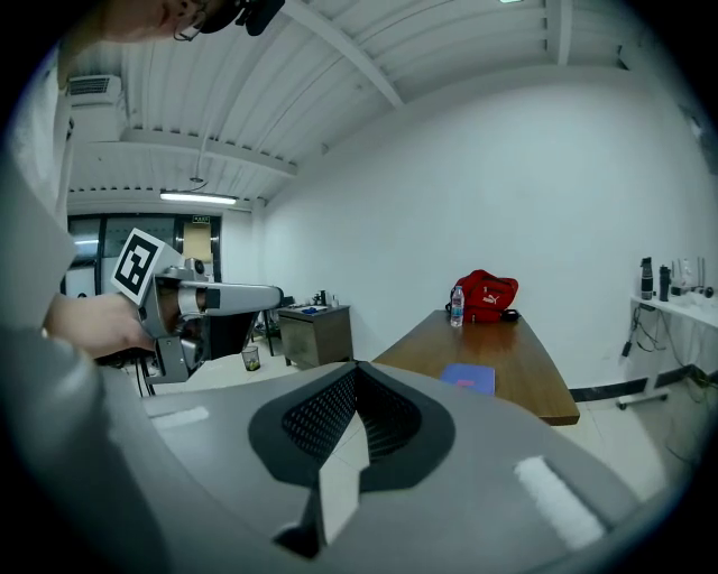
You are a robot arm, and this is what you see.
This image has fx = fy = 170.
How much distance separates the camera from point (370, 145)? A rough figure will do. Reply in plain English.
5 feet or so.
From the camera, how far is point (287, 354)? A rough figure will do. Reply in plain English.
Roughly 6 feet from the viewpoint.
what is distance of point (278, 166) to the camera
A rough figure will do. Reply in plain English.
It's 7 feet away.
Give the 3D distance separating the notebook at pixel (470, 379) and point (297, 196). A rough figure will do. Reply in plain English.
Looks like 9 feet.
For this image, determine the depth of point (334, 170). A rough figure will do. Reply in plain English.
Roughly 6 feet.
